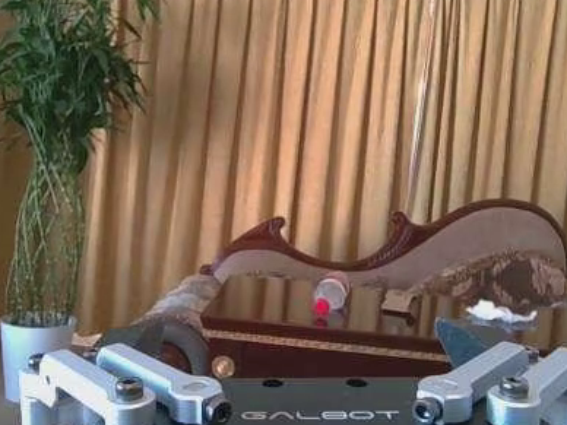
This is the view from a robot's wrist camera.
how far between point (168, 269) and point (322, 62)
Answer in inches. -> 57.6in
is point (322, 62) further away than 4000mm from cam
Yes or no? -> No
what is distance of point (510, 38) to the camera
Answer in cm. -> 323.3cm
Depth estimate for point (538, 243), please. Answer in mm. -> 2642mm
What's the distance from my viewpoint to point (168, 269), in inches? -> 129.8in
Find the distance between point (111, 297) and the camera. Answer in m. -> 3.288m
